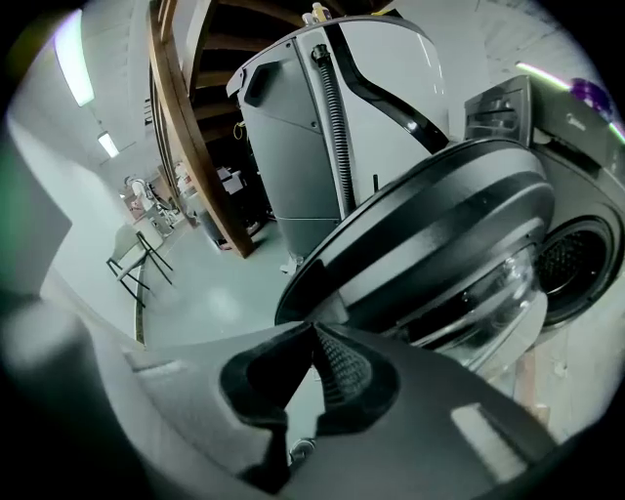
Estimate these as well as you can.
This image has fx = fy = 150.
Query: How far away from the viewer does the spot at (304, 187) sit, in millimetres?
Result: 455 millimetres from the camera.
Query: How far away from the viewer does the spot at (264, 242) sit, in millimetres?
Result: 1317 millimetres from the camera.
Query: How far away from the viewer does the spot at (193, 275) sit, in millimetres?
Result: 1207 millimetres from the camera.
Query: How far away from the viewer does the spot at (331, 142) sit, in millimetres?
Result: 334 millimetres from the camera.
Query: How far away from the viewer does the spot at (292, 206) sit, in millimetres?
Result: 527 millimetres from the camera.
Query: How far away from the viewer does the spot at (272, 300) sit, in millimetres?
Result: 842 millimetres from the camera.
